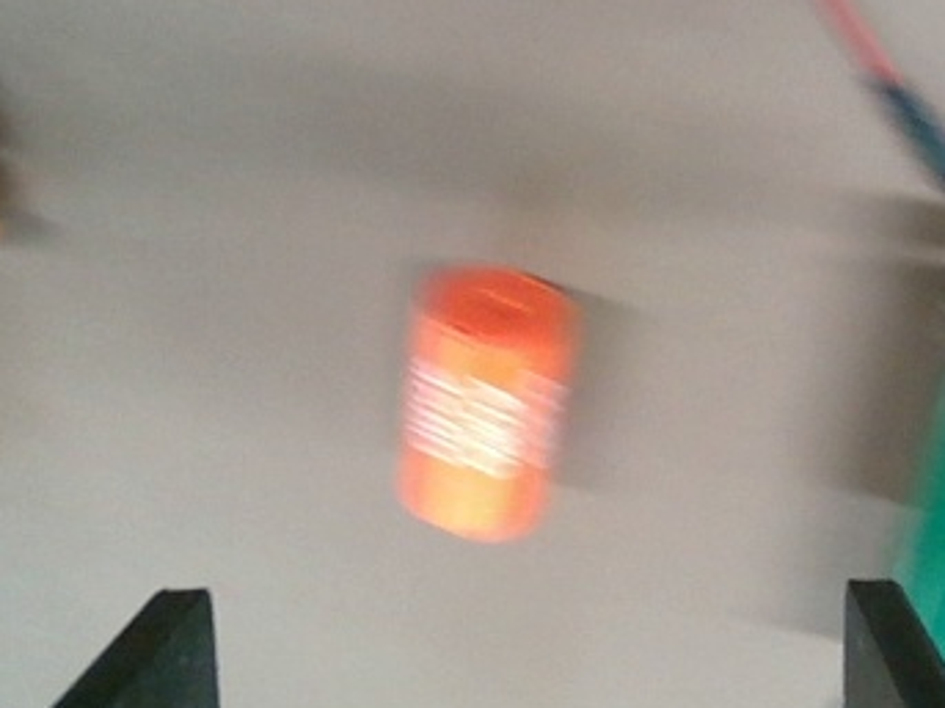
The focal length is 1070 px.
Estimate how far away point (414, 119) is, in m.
0.350
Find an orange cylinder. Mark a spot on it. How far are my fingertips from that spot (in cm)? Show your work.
Where the fingertips would meet: at (536, 608), depth ≈ 16.4 cm
Orange cylinder: at (494, 331), depth ≈ 33.7 cm
Ahead = object depth − fingertip depth = 33.7 − 16.4 = 17.3 cm
Right of the fingertips ≈ -2.4 cm
Down from the fingertips ≈ -2.2 cm
Distance = √(ahead² + right² + down²) = √(17.3² + (-2.4)² + (-2.2)²) = 17.6 cm
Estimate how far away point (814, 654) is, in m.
0.418
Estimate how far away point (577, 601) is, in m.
0.427
